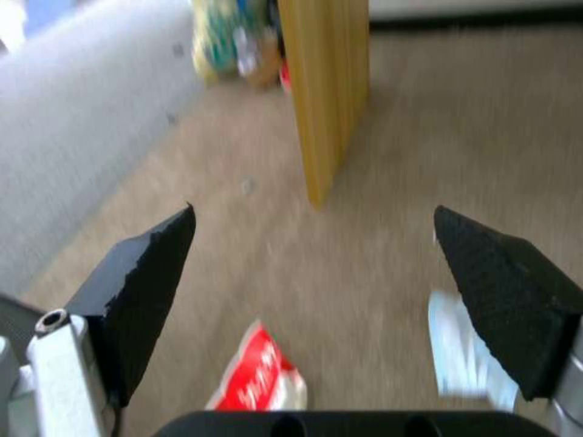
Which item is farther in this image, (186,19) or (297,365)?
(186,19)

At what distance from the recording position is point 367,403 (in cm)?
38.3

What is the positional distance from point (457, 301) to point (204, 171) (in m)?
0.602

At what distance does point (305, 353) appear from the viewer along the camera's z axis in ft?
1.431

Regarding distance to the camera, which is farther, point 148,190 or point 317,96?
point 148,190

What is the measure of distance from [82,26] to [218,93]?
1784 millimetres

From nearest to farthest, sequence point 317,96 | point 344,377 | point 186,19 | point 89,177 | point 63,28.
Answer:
point 344,377 < point 317,96 < point 89,177 < point 186,19 < point 63,28

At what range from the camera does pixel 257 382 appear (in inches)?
15.10

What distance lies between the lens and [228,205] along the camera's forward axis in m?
0.662

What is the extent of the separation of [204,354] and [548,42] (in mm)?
986

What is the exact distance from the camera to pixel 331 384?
1.325 feet

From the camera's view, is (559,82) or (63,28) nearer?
(559,82)

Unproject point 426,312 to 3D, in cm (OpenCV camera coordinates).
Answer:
(19.8, 10.4, 43.1)

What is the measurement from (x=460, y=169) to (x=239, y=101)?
648mm

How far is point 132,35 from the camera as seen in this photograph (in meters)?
1.681

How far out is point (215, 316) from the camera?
0.506 m

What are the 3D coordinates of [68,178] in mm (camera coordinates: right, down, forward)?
(-682, -91, 894)

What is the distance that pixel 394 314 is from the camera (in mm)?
439

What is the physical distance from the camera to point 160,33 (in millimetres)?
1587

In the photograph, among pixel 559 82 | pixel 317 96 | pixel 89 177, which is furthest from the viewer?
pixel 89 177

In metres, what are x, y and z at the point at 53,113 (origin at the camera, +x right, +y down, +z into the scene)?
(-1.000, -0.331, 1.224)

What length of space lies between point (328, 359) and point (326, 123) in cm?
31.9

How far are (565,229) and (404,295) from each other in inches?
10.37
